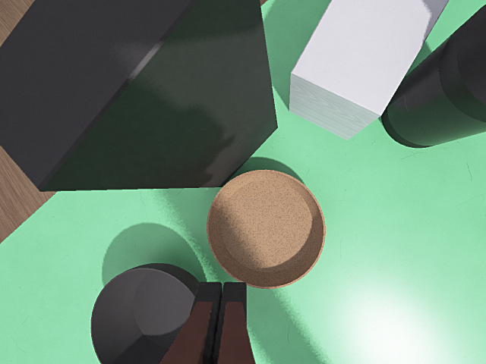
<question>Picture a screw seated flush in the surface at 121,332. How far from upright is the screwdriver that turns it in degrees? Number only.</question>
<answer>68</answer>
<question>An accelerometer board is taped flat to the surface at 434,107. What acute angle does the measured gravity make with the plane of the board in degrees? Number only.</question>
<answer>0</answer>
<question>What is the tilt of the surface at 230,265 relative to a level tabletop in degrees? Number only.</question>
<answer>68</answer>
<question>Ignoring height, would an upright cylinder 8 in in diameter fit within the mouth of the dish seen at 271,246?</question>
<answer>no</answer>
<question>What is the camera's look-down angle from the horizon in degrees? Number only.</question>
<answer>80</answer>
